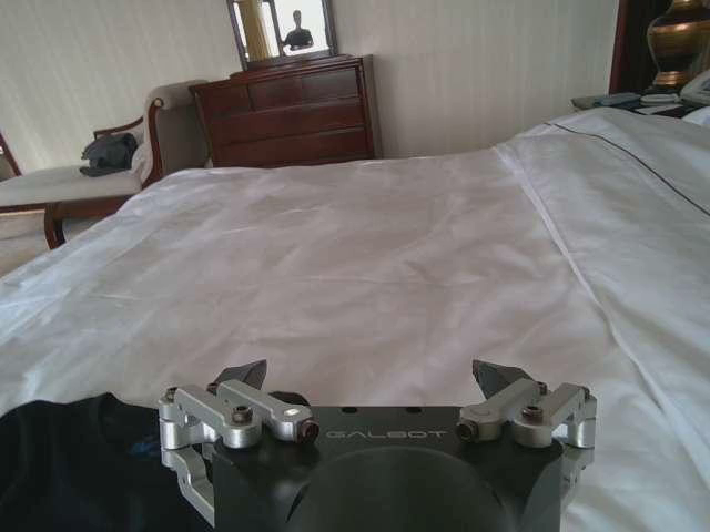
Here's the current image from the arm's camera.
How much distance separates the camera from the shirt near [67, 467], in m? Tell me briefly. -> The distance between the lens and the shirt near [67, 467] is 0.437 m.
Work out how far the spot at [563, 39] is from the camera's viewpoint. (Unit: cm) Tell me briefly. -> In this image, the depth of the spot at [563, 39] is roughly 278.0 cm.
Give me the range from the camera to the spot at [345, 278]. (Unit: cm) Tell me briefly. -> The z-distance from the camera to the spot at [345, 278] is 68.6 cm.
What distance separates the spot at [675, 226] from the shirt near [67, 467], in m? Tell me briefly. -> The distance of the spot at [675, 226] from the shirt near [67, 467] is about 0.763 m.
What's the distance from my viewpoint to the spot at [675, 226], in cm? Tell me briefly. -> In this image, the depth of the spot at [675, 226] is roughly 55.7 cm.
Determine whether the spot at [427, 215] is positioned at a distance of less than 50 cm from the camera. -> no
